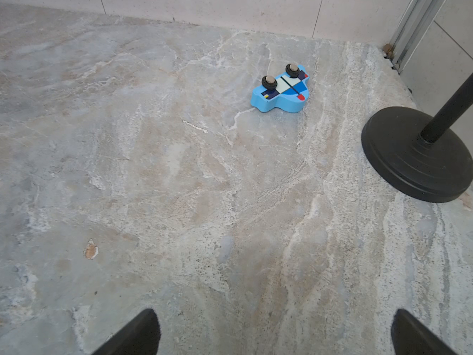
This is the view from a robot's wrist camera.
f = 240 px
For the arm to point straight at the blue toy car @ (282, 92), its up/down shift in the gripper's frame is 6 cm up.
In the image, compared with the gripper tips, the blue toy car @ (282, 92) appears higher.
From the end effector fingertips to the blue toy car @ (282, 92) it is 21 cm.
